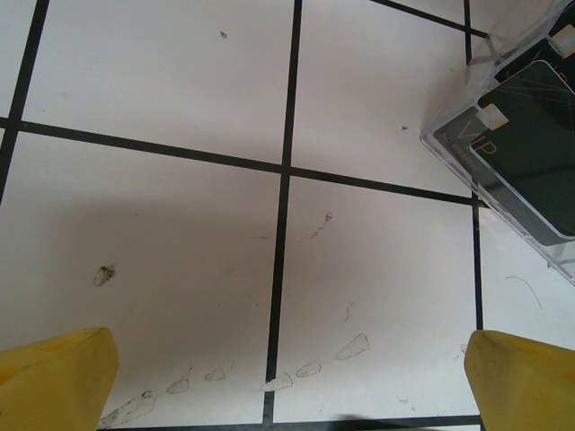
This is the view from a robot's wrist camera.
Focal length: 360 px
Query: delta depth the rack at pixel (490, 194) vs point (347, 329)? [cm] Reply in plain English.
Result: Looks like 3.1 centimetres.
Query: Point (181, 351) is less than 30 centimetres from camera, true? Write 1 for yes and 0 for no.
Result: 1
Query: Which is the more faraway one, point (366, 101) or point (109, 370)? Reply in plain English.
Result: It's point (366, 101).
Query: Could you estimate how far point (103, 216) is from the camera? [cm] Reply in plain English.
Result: It's roughly 12.6 centimetres from the lens.
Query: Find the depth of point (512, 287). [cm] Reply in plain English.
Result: 17.5 centimetres from the camera.
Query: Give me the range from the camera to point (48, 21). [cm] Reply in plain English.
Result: I'd say 13.2 centimetres.
